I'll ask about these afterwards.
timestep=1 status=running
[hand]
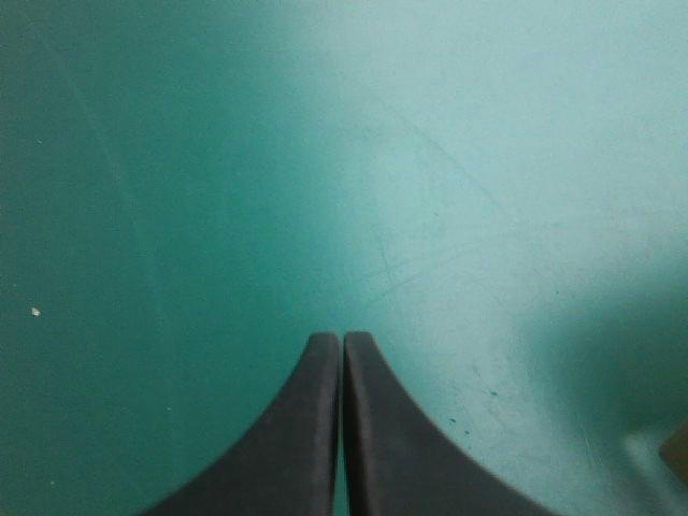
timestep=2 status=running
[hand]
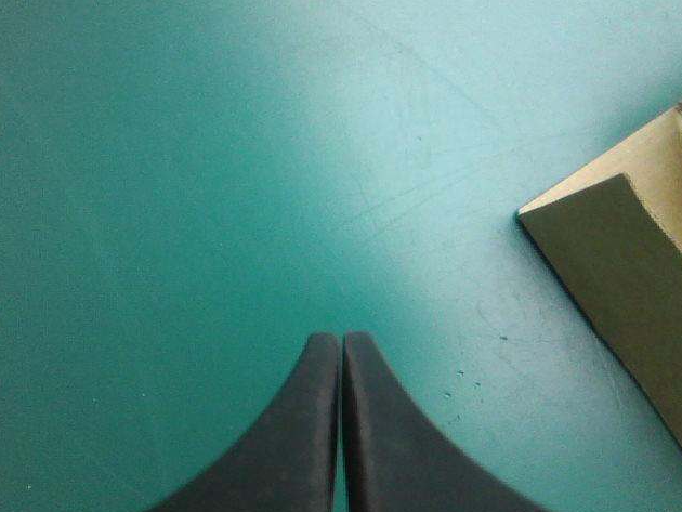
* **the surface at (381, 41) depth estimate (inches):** 12.4
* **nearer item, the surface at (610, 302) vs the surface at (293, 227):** surface at (610, 302)
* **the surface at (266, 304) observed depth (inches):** 12.4
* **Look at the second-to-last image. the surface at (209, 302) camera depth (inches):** 14.2
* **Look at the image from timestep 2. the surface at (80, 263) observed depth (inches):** 12.8
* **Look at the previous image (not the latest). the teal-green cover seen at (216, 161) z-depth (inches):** 15.2
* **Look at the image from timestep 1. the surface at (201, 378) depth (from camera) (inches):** 13.8
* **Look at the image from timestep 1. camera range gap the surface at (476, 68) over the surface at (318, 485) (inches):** 12.7
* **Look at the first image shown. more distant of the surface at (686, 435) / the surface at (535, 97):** surface at (535, 97)
